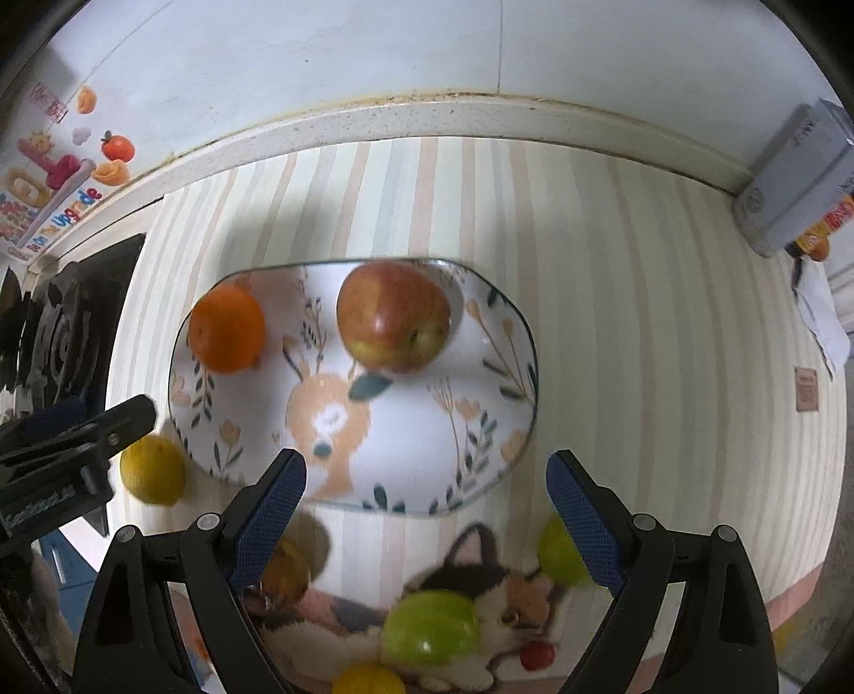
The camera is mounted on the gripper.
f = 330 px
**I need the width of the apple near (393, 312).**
6.1cm

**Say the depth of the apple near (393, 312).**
16.2cm

